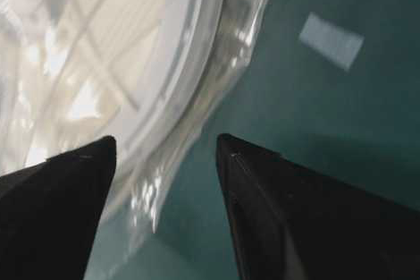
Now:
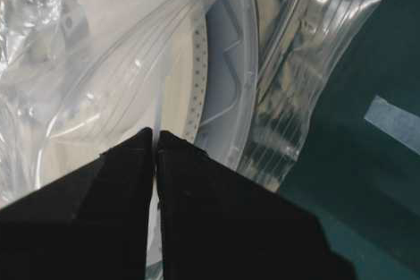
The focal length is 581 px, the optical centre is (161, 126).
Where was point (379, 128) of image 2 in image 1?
[312, 44]
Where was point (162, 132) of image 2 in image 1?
moved
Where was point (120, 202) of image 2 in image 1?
on the gripper
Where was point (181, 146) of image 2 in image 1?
on the gripper
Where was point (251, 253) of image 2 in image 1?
on the gripper
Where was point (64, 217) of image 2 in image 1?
on the gripper
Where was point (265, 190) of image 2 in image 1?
on the gripper
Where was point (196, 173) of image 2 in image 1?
on the gripper
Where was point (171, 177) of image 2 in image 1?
on the gripper
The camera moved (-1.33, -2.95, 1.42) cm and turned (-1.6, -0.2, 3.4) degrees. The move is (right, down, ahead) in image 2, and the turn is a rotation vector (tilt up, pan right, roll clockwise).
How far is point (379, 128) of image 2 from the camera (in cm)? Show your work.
Match in image 1: (312, 44)
Lens distortion: small
Without the rotation = (312, 44) rotated by (1.6, 0.2, -3.4) degrees = (309, 18)
Parallax in y = 18 - 128 = -110 px
Pixels from centre = 18 - 126 = -108 px
Depth = (focal length * move down - pixels from centre * move ahead) / parallax = (581 * (-2.95) - (-108) * 1.42) / (-110) = (-1713.95 - (-153.36)) / (-110) = -1560.59 / (-110) = 14.2 cm
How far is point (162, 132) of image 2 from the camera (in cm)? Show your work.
Match in image 1: it moved, so can't triangulate
Depth ~ 15.6 cm
